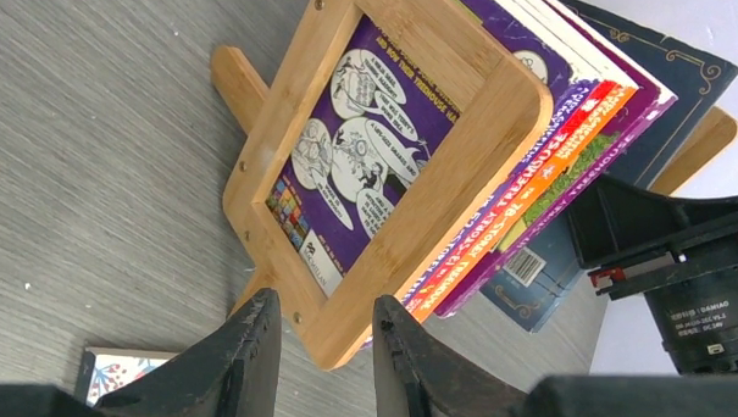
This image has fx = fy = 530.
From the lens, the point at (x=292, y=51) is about 12.1 in away.
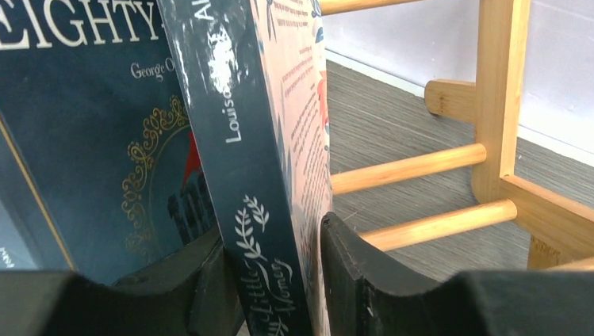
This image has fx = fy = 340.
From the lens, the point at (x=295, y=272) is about 3.9 in away.
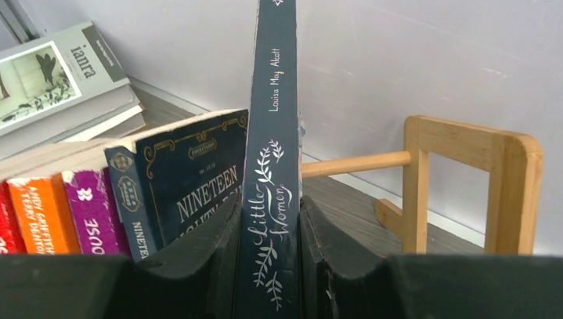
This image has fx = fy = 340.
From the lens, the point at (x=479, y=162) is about 9.7 in away.
